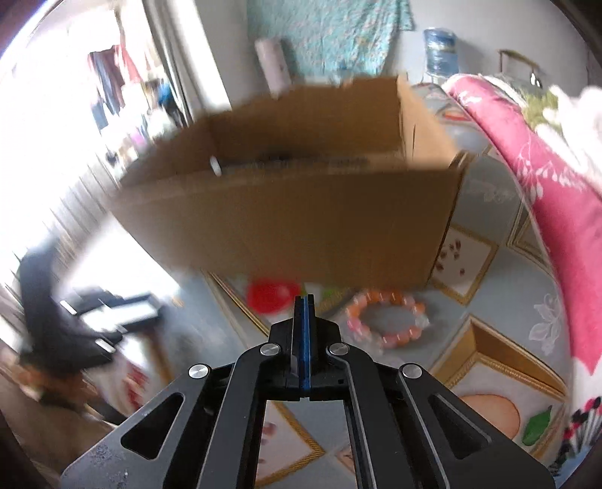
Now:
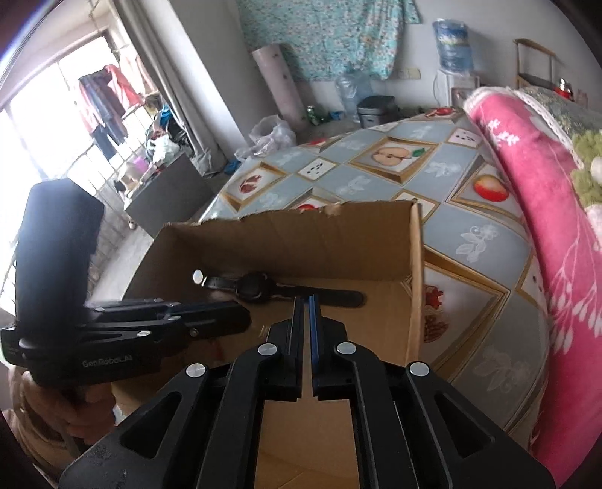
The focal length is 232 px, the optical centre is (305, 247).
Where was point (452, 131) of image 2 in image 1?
[428, 93]
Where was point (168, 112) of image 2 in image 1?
[168, 91]
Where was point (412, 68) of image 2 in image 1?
[400, 70]
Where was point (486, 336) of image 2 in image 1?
[469, 173]
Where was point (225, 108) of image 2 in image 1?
[224, 94]
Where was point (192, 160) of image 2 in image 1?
hidden
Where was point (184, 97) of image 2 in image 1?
[185, 77]
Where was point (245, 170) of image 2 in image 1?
hidden
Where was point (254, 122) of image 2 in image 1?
hidden
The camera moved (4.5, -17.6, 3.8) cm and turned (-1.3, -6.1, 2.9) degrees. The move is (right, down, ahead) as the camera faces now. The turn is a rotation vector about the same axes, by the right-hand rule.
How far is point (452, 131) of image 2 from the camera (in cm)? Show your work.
Match in image 1: (428, 93)
Lens distortion: too large to triangulate
Depth by eye ≈ 32.7 cm
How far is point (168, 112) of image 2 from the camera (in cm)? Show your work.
Match in image 1: (168, 91)
Lens distortion: too large to triangulate
Depth by eye ≈ 133.9 cm
